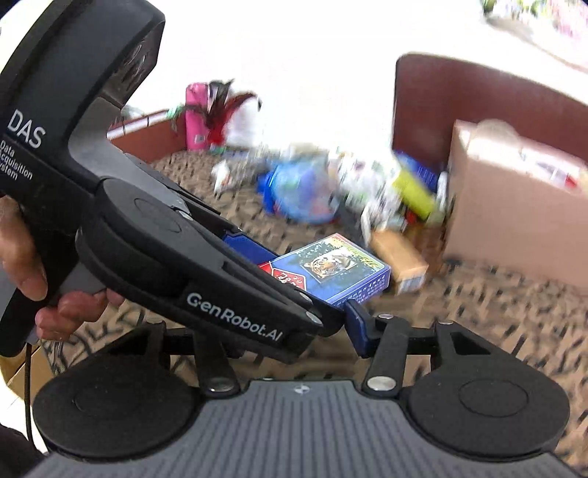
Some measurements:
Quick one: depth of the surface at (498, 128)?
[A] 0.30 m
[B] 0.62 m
A
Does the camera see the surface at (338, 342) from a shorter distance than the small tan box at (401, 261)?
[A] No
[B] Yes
B
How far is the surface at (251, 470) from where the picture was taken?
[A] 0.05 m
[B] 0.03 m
B
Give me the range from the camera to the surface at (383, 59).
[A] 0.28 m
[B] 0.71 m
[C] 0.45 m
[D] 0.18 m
C
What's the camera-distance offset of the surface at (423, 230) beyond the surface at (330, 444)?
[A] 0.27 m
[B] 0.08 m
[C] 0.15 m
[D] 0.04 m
A
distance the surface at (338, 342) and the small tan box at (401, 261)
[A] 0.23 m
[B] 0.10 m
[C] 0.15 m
B
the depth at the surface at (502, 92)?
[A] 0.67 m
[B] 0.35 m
B
